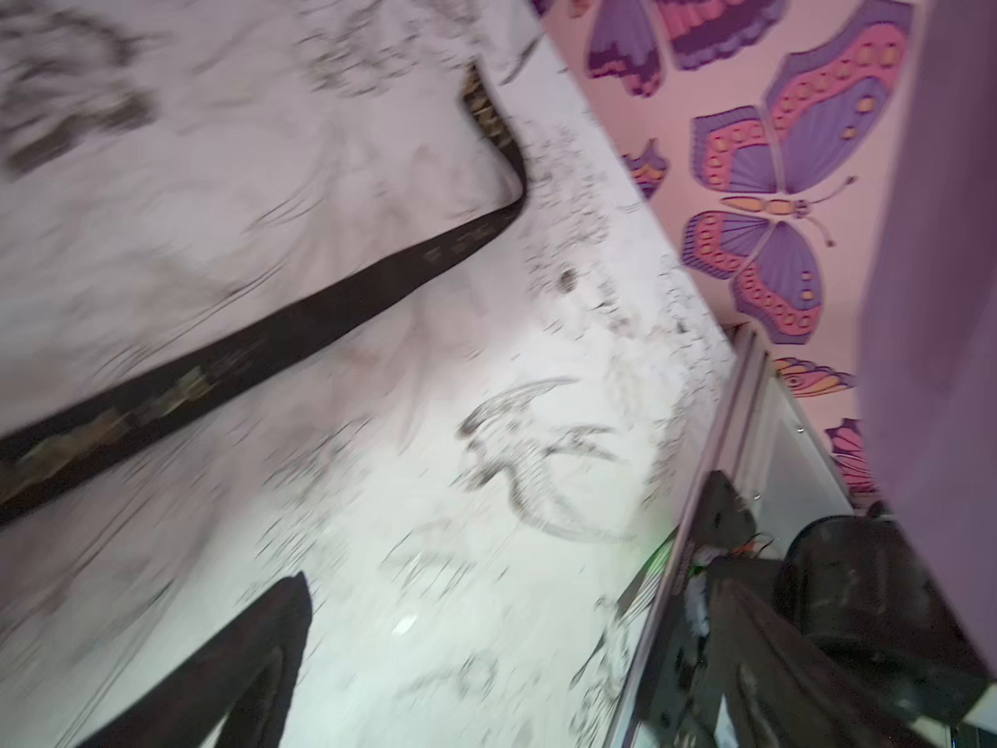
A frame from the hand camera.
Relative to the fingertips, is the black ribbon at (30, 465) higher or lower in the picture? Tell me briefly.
In the picture, the black ribbon at (30, 465) appears higher than the fingertips.
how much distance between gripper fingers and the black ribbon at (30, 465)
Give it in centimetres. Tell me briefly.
The gap from the gripper tips to the black ribbon at (30, 465) is around 16.5 centimeters.
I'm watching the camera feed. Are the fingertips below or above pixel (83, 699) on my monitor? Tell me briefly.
The fingertips appear above pixel (83, 699) in the picture.
